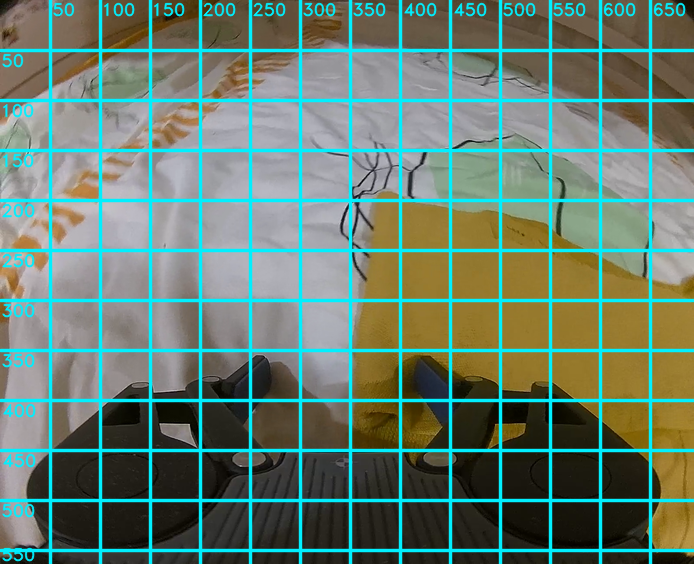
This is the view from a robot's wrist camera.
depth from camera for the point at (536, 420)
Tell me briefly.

Approximately 6.9 cm.

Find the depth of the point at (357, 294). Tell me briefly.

I'd estimate 16.3 cm.

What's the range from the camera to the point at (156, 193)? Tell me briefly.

Maybe 21.8 cm.

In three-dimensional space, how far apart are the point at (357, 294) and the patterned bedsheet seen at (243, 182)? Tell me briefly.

Somewhere around 13.6 cm.

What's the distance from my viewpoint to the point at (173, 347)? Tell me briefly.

Around 14.2 cm.

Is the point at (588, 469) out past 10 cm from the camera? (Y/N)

N.

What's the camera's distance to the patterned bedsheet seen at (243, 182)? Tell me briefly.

Estimated at 22.9 cm.

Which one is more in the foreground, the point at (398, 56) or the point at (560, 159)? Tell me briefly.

The point at (560, 159), it seems.

